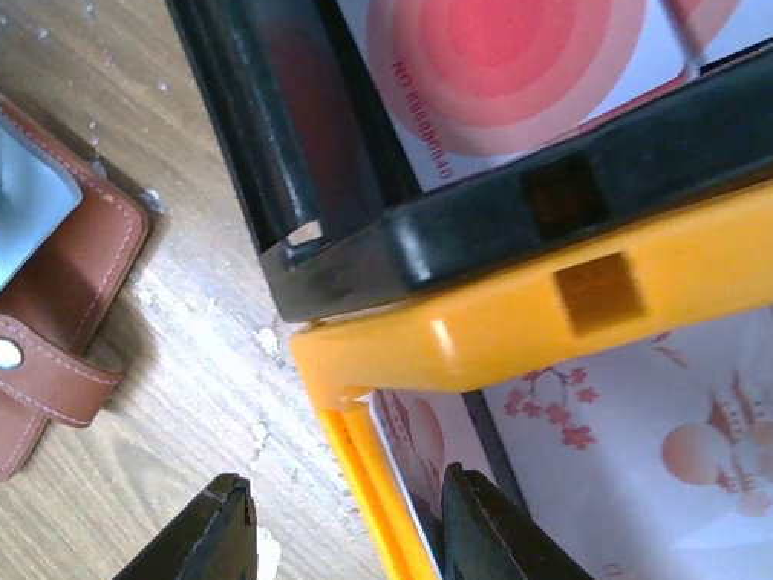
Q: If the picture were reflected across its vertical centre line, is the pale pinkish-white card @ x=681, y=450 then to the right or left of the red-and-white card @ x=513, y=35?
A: left
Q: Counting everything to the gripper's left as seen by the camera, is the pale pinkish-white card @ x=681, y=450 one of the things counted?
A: no
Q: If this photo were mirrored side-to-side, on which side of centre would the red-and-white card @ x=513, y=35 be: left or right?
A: left
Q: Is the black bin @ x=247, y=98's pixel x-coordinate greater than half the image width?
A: no
